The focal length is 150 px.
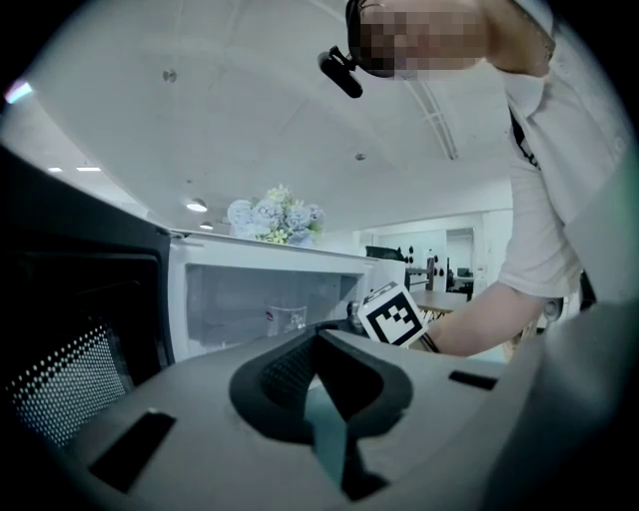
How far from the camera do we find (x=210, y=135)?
7.242ft

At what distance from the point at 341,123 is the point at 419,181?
2.17m

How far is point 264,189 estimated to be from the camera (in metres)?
4.68

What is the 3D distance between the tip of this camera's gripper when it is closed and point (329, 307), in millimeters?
253

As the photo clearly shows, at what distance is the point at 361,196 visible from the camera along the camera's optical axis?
13.512 ft

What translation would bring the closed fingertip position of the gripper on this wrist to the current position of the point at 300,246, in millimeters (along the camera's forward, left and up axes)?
(132, 38, 68)

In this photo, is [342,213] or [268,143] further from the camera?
[342,213]

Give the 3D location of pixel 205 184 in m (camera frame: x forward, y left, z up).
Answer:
(3.739, 3.496, 2.195)

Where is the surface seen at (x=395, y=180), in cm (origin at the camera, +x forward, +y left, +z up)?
(335.5, -197.6, 191.6)

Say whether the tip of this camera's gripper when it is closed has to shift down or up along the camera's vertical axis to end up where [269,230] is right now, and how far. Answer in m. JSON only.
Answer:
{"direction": "up", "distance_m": 0.087}

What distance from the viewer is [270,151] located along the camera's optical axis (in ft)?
9.97

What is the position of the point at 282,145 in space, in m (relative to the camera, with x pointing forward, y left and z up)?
(2.868, 0.811, 2.457)

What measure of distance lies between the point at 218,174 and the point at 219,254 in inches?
195.40

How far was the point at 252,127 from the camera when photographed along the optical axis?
2285mm

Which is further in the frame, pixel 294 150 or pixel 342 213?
pixel 342 213

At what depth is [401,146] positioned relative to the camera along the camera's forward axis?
8.345 ft

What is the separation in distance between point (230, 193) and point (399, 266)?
5840 millimetres

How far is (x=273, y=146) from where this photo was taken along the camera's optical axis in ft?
9.47

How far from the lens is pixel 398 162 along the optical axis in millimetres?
3053

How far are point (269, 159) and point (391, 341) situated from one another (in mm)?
4267

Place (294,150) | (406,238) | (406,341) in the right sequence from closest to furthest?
(406,341), (294,150), (406,238)

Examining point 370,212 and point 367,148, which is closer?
point 367,148

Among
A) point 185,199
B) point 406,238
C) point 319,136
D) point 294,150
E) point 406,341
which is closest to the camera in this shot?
point 406,341

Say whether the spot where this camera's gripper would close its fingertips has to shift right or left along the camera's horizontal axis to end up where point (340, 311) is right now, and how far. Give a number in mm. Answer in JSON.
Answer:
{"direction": "right", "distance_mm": 43}

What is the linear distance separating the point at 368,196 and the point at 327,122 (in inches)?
89.19

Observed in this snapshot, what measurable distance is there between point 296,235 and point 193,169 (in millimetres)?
4768

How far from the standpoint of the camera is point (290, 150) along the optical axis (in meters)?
3.04
